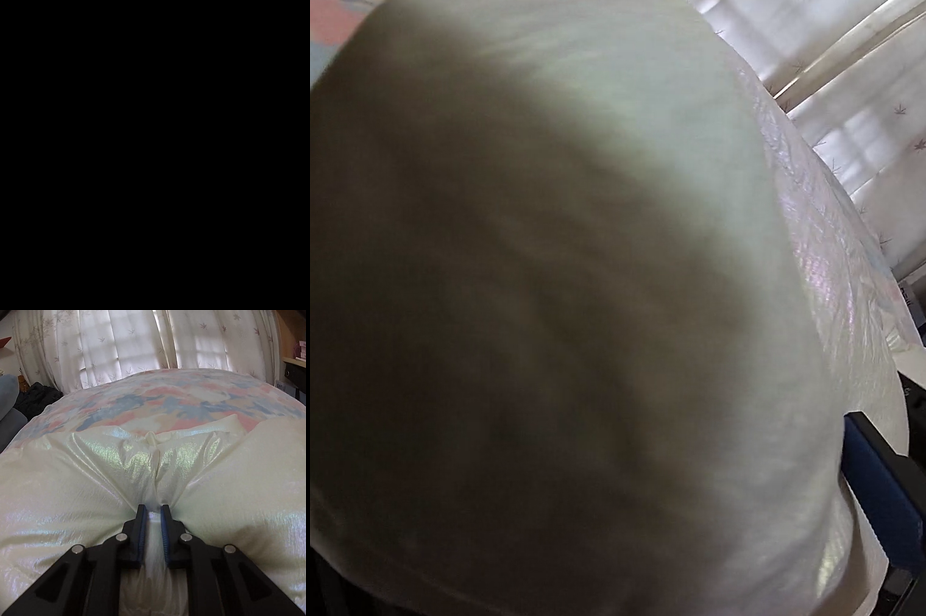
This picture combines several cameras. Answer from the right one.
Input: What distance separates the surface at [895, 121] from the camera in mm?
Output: 944 mm.
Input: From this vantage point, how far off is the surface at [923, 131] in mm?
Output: 909 mm.
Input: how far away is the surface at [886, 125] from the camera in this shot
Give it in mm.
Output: 976 mm.
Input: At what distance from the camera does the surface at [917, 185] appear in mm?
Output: 971 mm.
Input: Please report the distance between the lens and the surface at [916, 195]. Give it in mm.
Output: 981 mm.
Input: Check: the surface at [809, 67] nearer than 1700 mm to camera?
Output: Yes.
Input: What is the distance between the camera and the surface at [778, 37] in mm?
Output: 925 mm.
